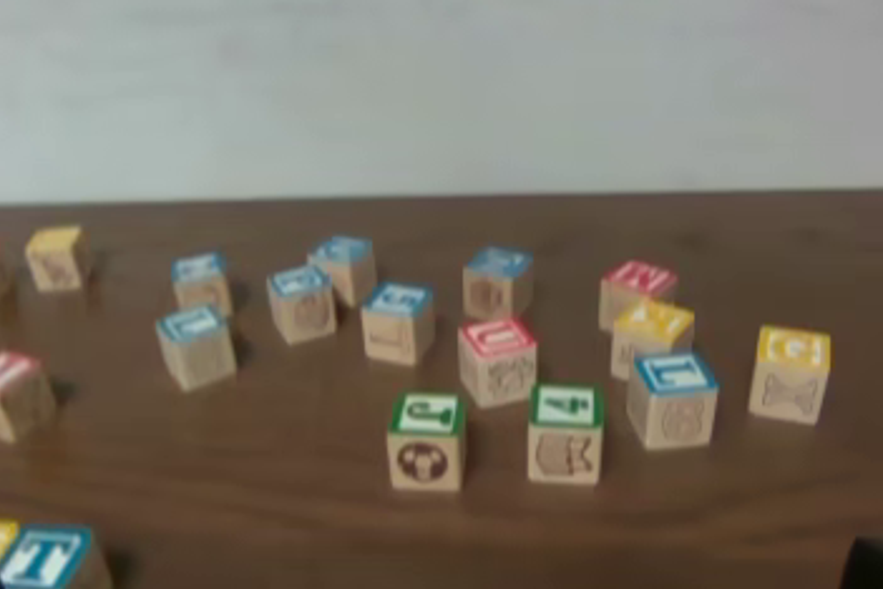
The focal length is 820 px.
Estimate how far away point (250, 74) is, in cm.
59.7
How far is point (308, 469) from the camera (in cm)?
36.8
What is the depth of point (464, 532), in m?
0.329
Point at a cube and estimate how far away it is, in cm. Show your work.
Pixel: (426, 419)
Edges: (426, 393), (426, 492)
Size in the image = 492 - 393 = 99 px
Actual size ≈ 4.2 cm
Distance from the camera = focal length * actual size / size in the image = 820 * 4.2 / 99 = 34.8 cm
